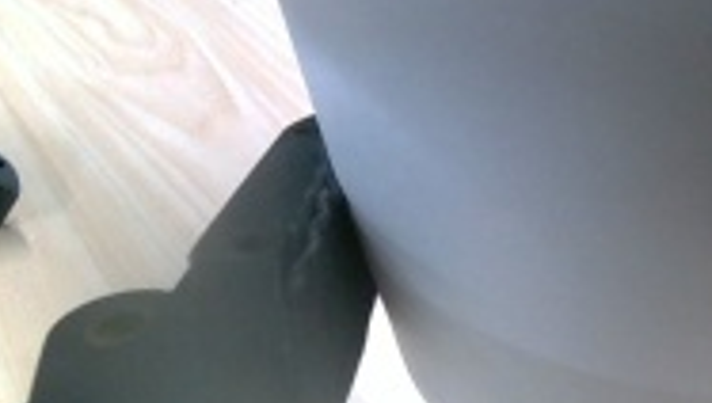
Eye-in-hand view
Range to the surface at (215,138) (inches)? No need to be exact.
13
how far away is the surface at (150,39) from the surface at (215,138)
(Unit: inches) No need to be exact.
4
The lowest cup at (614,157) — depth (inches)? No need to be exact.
2
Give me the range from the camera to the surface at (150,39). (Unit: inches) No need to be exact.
16
